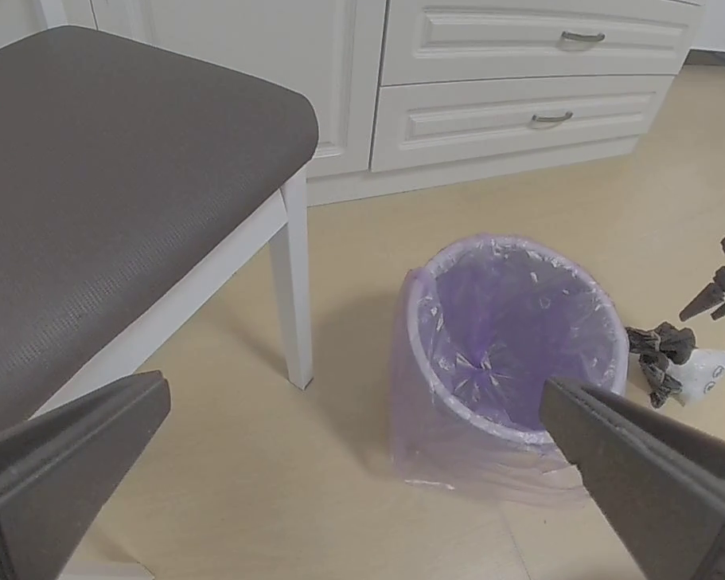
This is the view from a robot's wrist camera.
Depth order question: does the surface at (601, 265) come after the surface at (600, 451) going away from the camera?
yes
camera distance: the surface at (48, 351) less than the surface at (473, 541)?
yes
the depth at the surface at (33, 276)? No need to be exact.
The camera depth at the surface at (33, 276) is 6 inches.
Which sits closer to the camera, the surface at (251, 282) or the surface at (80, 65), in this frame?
When the surface at (251, 282) and the surface at (80, 65) are compared by distance to the camera, the closer is the surface at (80, 65).
